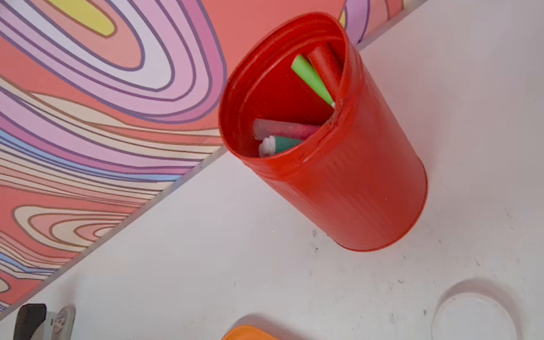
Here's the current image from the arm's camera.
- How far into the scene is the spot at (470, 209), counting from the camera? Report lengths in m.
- Roughly 0.290 m from the viewpoint.
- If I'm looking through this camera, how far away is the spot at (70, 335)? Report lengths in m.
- I'd estimate 0.542 m.
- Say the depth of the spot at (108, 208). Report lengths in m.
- I'd estimate 0.612 m.
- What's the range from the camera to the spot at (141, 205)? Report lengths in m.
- The camera is 0.618 m from the spot at (141, 205).
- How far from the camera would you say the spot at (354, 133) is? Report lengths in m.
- 0.229 m, roughly.
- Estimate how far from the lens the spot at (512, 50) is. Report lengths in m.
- Approximately 0.336 m.
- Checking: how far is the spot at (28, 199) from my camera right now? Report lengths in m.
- 0.578 m or so.
